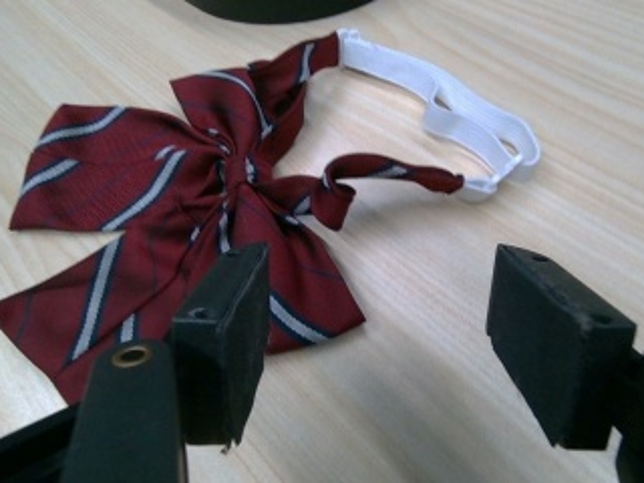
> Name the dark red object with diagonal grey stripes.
A bow tie
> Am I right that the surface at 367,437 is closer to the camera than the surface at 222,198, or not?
Yes
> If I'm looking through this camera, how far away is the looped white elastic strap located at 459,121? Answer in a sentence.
The estimated depth of the looped white elastic strap located at 459,121 from the camera is 0.166 meters.
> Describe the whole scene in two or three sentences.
A dark red bow tie with grey and navy stripes and a white elastic strap lies on a pale wood-grain surface. Two black gripper jaws reach into the lower part of the view, one on the left and one on the right. Part of a dark, rounded object is visible at the top edge.
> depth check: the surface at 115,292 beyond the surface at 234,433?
Yes
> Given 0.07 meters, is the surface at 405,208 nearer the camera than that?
No
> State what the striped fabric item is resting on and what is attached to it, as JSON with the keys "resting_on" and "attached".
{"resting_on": "pale wood-grain surface", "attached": "white elastic strap"}
